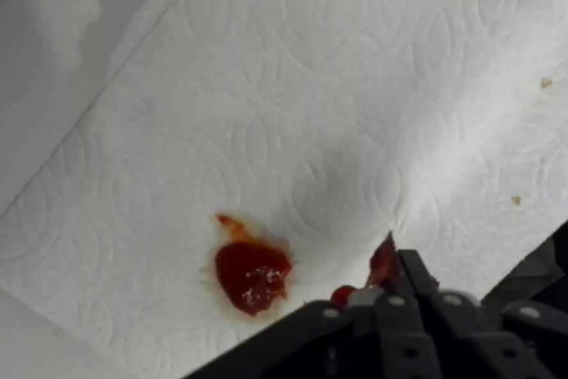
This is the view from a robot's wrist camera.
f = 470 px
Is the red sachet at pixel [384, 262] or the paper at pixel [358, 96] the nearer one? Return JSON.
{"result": "red sachet"}
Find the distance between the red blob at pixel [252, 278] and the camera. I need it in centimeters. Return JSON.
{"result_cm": 20.7}
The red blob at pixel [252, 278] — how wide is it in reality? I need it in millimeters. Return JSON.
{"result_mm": 36}
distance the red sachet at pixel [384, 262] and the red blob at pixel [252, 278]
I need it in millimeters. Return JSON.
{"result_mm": 74}
